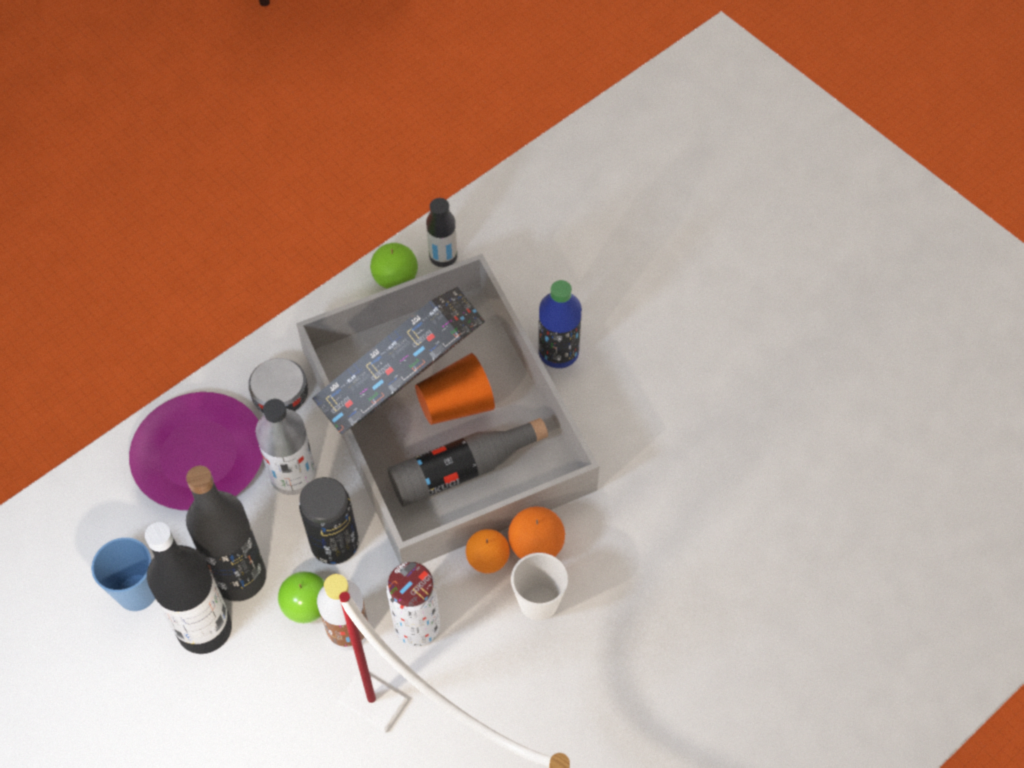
Of pixel (673, 34) and the bottle at (186, 593), the one with the larger depth is pixel (673, 34).
Taking depth into account, the bottle at (186, 593) and pixel (56, 657) are 29 centimetres apart.
Measured point to point, pixel (247, 446) and pixel (579, 181) are 70 centimetres apart.
From where the picture was taken, pixel (320, 505) is about 196 centimetres away.
In this image, the depth of pixel (247, 446) is roughly 215 centimetres.
Along the camera's viewing axis, pixel (56, 657) is 200 centimetres out.
